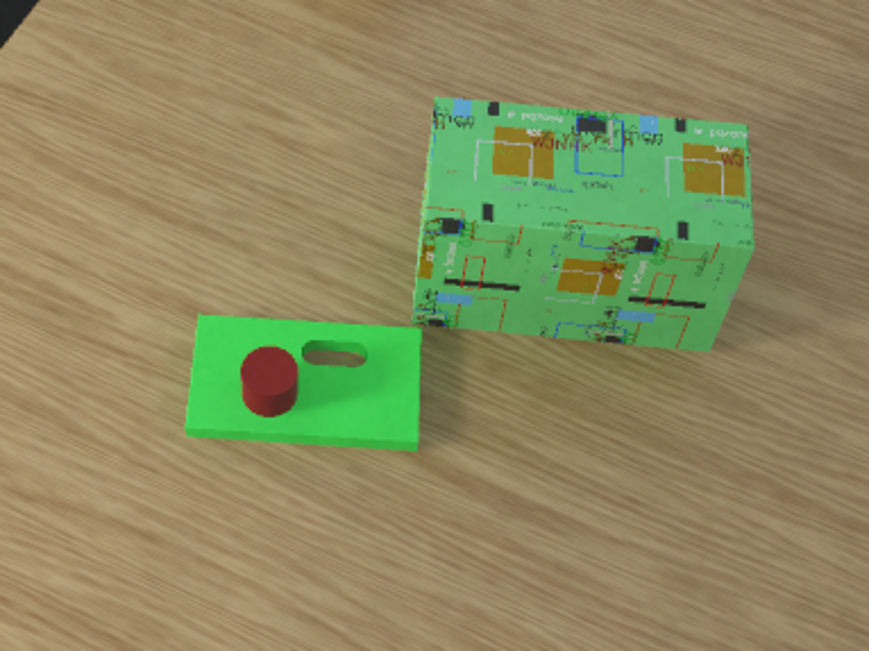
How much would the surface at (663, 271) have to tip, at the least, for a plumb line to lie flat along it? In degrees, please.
0 degrees
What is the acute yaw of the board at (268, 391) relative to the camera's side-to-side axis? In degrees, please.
1 degree
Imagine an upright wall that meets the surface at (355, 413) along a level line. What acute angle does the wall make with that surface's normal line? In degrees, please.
0 degrees
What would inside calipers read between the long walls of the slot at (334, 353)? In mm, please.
14 mm
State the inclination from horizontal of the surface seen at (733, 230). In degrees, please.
0 degrees
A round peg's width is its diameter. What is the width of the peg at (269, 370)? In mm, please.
26 mm
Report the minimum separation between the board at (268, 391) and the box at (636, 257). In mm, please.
7 mm
